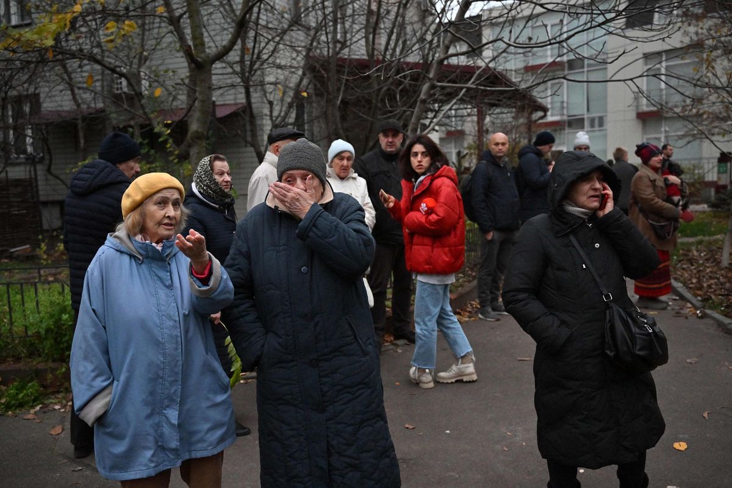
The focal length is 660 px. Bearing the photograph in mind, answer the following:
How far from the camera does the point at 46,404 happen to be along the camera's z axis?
600 cm

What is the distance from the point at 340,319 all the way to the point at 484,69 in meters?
8.05

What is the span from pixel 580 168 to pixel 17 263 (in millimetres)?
15536

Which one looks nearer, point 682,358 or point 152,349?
point 152,349

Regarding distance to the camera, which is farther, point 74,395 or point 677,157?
point 677,157

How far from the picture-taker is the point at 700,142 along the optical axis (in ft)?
100

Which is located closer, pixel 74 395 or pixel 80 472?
pixel 74 395

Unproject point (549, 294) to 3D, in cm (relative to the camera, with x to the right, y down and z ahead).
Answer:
(94, 26, 338)

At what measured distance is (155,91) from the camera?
1020cm

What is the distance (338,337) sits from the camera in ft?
9.82

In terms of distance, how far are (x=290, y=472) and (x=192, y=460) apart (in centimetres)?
53

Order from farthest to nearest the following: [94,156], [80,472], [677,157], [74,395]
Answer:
1. [677,157]
2. [94,156]
3. [80,472]
4. [74,395]

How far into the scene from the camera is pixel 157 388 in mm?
2957

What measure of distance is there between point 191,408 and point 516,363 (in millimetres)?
4306

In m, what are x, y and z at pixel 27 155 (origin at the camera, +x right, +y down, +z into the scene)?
(-9.78, -2.55, 19.08)

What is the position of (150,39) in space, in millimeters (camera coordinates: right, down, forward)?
(-5390, -5100, 16500)

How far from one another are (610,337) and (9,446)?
14.8 ft

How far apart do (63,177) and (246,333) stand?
1998cm

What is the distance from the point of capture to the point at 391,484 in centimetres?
303

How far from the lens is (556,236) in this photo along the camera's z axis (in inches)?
133

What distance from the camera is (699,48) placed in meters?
8.49

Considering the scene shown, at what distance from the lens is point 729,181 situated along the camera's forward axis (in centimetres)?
1958

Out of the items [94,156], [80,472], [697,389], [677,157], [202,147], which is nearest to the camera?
[80,472]
